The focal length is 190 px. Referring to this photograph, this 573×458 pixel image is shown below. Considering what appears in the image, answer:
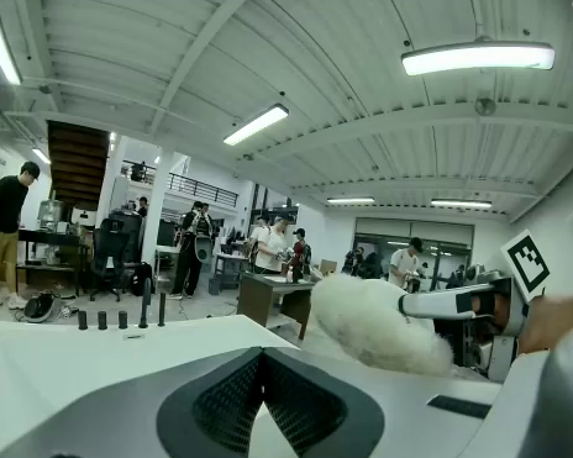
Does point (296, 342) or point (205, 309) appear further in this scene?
point (205, 309)

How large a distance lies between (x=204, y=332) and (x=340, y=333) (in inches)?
39.23

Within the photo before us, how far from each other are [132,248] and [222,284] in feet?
6.115

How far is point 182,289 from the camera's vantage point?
2.555 meters

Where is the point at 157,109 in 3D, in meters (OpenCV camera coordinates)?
(-1.566, -1.613, 1.898)

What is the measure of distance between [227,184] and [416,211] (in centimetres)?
550.8

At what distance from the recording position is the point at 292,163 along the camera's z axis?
3.863 meters

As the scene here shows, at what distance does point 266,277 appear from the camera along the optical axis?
75.35 inches

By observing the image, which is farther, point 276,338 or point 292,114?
point 292,114

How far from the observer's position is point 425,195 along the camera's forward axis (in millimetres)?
4094

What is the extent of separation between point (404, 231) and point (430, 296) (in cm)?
577.4

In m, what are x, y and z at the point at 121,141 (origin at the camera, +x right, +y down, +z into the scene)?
(-3.006, -1.813, 2.641)

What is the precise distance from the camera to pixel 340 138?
245.7cm

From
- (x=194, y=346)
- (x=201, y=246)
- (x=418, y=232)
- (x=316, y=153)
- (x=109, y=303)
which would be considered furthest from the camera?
(x=418, y=232)

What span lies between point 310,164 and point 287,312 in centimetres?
289.0

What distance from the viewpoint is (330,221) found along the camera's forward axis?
5.564m

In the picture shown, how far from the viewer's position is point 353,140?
273.8cm

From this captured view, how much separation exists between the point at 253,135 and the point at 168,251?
238.5cm

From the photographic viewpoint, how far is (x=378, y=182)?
156.38 inches

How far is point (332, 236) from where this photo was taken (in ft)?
17.876

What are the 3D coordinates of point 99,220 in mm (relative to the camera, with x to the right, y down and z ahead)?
(-2990, -268, 2171)

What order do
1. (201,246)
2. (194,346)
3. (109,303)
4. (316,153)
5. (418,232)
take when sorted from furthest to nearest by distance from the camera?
(418,232) > (316,153) > (201,246) > (109,303) > (194,346)

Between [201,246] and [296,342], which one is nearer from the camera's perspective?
[296,342]
